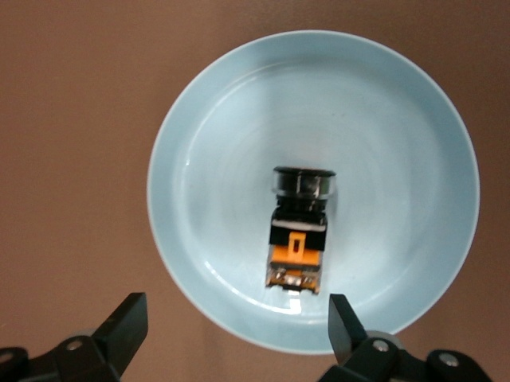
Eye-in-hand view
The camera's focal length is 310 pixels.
- Gripper-to-light blue plate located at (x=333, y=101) alignment offset, please.
- Go 0.05m right and 0.11m up.
- How far forward must the end effector still travel before its fingertips draw even with the light blue plate?
- 0.02m more.
